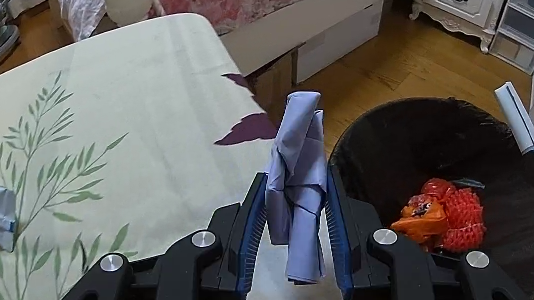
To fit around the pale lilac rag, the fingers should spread 2.1 centimeters.
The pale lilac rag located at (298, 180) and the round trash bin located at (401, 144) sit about 28.5 centimeters from each other.
